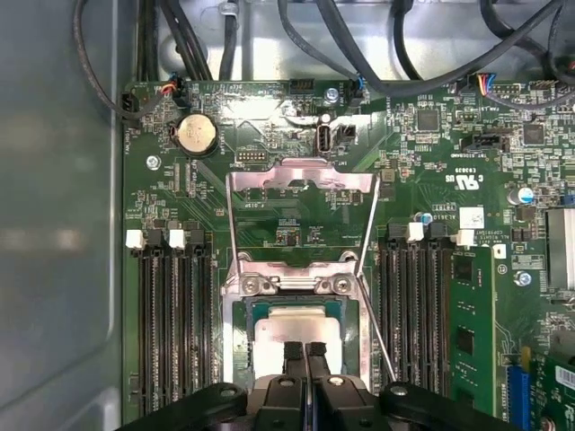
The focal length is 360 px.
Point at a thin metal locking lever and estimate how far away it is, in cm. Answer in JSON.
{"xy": [375, 322], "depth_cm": 18.4}
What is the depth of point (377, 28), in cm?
20.5
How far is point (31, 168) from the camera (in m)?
0.121
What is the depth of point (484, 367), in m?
0.157
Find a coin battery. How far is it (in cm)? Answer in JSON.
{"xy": [196, 135], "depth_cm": 18.2}
